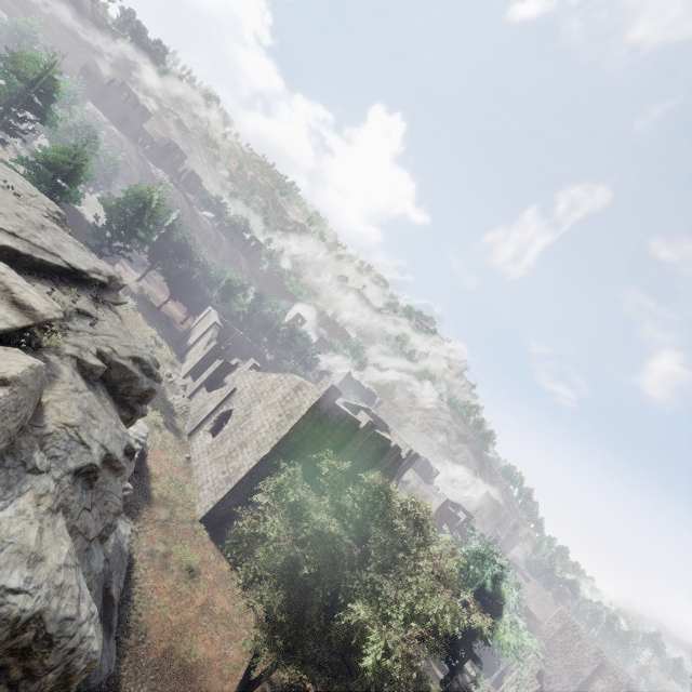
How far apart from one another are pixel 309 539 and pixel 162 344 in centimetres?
3529

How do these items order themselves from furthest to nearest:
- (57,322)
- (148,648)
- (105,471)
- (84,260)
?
1. (148,648)
2. (84,260)
3. (57,322)
4. (105,471)

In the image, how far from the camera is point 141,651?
1373cm

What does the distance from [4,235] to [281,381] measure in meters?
20.6

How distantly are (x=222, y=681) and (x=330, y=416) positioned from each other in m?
14.4

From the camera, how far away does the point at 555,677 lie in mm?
47250

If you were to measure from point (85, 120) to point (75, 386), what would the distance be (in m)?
58.5

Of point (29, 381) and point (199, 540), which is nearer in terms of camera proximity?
point (29, 381)

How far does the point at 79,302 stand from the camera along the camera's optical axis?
30.6 feet

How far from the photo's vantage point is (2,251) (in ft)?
25.1

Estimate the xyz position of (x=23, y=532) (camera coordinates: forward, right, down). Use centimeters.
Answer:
(416, -388, 224)

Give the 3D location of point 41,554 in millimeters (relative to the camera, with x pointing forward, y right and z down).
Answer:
(4238, -3728, 2550)

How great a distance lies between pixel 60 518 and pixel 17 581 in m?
1.45

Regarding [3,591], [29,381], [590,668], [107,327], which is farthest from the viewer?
[590,668]

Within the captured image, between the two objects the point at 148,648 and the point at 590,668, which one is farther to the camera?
the point at 590,668

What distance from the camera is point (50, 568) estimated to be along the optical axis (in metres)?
4.26

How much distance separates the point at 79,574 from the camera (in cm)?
502

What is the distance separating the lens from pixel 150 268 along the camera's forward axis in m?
52.9

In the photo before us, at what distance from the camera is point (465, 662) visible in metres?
24.5

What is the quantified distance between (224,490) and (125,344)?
16647mm

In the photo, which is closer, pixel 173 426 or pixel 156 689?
pixel 156 689

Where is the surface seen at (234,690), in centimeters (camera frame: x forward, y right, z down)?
(1564, -506, 1557)

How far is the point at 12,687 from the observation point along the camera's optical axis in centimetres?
383
